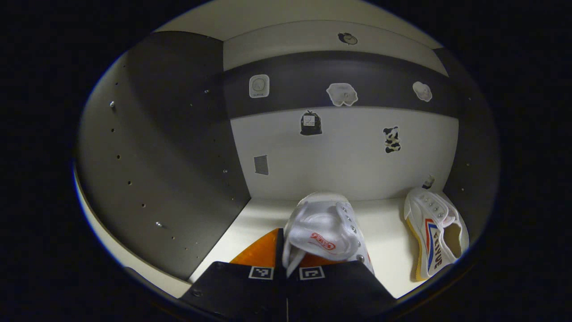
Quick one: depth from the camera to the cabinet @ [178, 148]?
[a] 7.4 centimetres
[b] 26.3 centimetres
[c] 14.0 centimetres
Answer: [c]
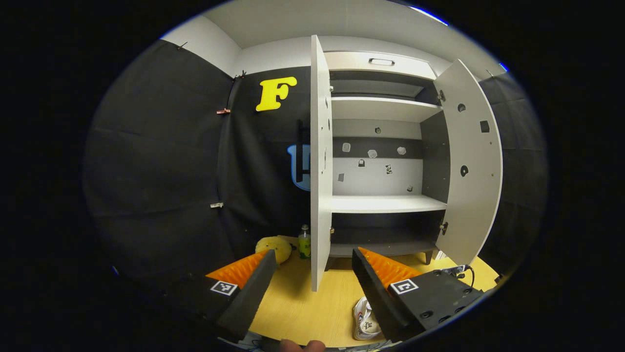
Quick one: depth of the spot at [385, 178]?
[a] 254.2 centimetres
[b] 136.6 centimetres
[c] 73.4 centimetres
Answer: [c]
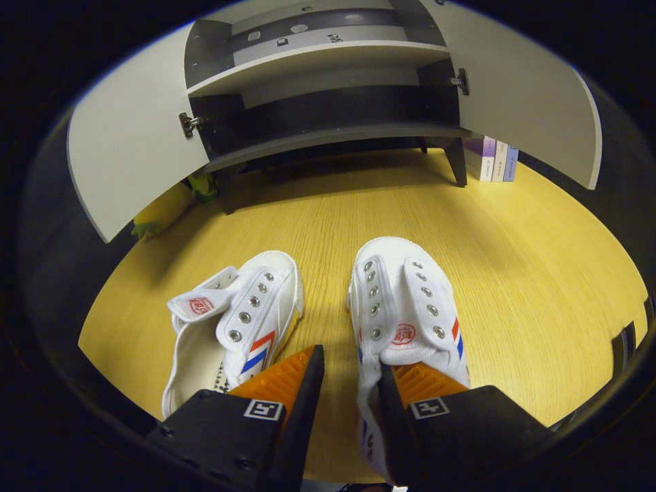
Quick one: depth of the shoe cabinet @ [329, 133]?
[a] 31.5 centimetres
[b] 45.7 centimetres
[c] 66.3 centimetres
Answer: [a]
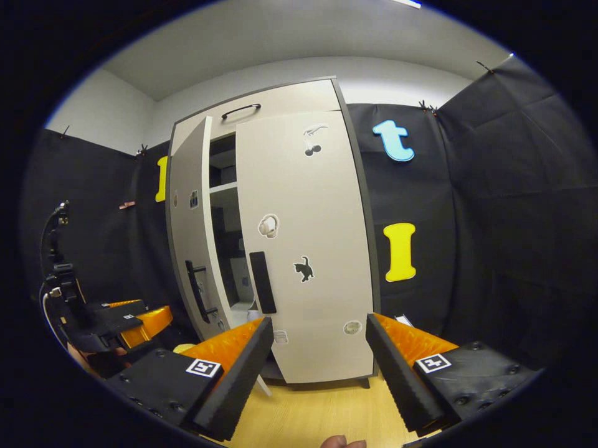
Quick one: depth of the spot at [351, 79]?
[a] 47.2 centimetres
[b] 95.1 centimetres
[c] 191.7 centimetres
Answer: [b]
